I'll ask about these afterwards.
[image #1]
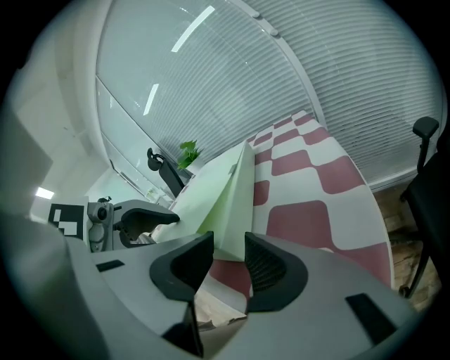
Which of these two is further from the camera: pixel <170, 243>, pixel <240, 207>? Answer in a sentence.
Looking at pixel <170, 243> and pixel <240, 207>, the one further back is pixel <240, 207>.
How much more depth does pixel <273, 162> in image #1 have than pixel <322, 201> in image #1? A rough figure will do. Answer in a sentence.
Along the optical axis, pixel <273, 162> in image #1 is offset behind pixel <322, 201> in image #1 by 14 centimeters.
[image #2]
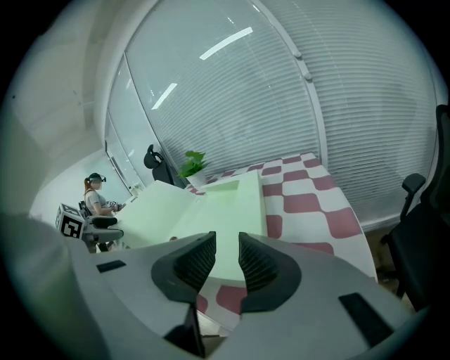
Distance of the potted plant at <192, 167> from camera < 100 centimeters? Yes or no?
yes
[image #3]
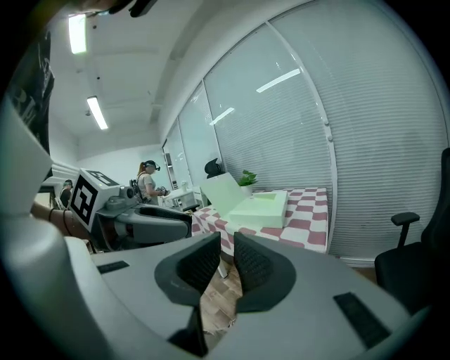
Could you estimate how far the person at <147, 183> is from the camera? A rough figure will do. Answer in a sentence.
The person at <147, 183> sits 165 centimeters from the camera.
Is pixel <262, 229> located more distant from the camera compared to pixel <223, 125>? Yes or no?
no
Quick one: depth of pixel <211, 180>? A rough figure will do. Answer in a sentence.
Judging by eye, pixel <211, 180> is 66 centimeters from the camera.
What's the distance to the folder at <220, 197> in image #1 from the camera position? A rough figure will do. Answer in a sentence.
The distance between the lens and the folder at <220, 197> in image #1 is 16 centimeters.
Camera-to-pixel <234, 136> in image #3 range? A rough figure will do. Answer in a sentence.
Pixel <234, 136> in image #3 appears at a camera distance of 109 centimeters.
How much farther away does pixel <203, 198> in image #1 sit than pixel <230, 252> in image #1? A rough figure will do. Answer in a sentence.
Pixel <203, 198> in image #1 is farther from the camera than pixel <230, 252> in image #1 by 8 centimeters.
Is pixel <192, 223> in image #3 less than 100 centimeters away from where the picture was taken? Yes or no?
yes
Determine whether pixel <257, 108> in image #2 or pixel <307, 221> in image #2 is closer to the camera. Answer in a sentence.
Out of pixel <257, 108> in image #2 and pixel <307, 221> in image #2, closest to the camera is pixel <307, 221> in image #2.
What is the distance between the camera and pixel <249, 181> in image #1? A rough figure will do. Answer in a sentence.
The estimated depth of pixel <249, 181> in image #1 from the camera is 22 centimeters.
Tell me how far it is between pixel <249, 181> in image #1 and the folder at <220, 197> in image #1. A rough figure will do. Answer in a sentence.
The distance of pixel <249, 181> in image #1 from the folder at <220, 197> in image #1 is about 9 centimeters.
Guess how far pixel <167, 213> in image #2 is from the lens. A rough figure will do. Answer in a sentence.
The camera is separated from pixel <167, 213> in image #2 by 35 centimeters.
